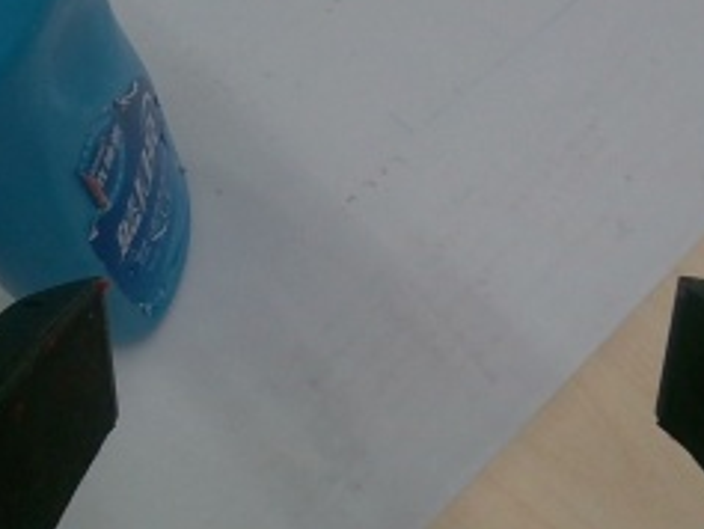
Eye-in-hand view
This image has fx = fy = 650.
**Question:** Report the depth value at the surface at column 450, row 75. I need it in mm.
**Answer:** About 393 mm.

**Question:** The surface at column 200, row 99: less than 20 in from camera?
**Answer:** Yes.

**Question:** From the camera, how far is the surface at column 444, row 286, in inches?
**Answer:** About 13.7 in.

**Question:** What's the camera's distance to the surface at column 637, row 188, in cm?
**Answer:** About 37.3 cm.

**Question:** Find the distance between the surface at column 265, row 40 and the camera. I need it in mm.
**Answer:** About 397 mm.

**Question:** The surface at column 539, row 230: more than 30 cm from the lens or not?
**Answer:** Yes.

